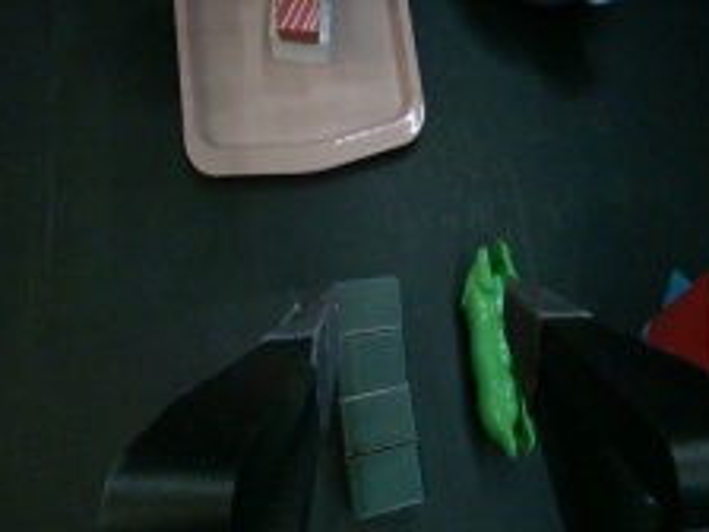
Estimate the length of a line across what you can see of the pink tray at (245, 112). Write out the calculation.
Real size ≈ 14.9 cm
Edges: (179, 14), (403, 0)
Size in the image = sqrt((403 - 179)^2 + (14 - 0)^2) = 224 px
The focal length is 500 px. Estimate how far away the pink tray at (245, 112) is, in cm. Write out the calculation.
Depth = focal length * real size / size in the image = 500 * 14.9 / 224 = 33.3 cm
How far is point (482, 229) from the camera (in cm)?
32.6
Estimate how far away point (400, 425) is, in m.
0.266
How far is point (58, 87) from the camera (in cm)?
31.0
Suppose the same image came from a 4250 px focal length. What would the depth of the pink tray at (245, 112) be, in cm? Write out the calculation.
Depth = focal length * real size / size in the image = 4250 * 14.9 / 224 = 282.7 cm
